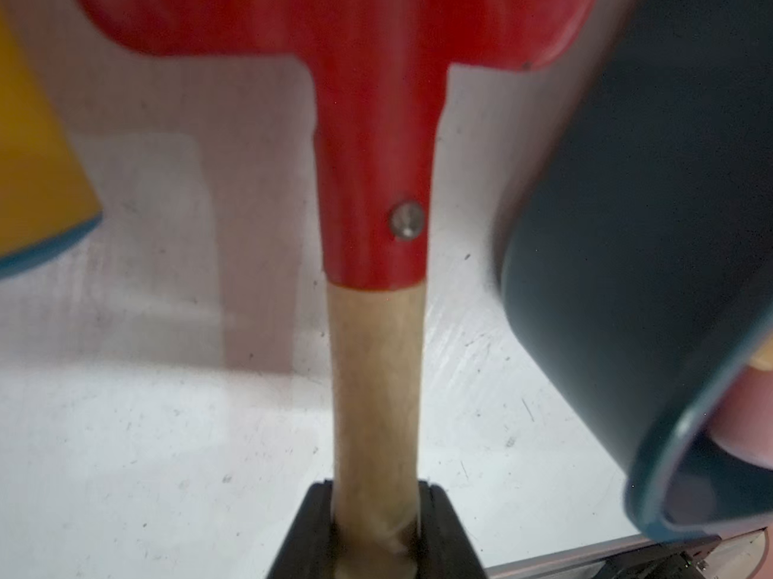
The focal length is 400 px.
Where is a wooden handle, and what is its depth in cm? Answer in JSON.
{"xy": [375, 320], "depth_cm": 6.4}
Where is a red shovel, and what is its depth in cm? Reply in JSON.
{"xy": [447, 3], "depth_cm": 5.6}
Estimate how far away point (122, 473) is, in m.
0.112
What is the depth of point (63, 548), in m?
0.116
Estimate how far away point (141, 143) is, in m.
0.076
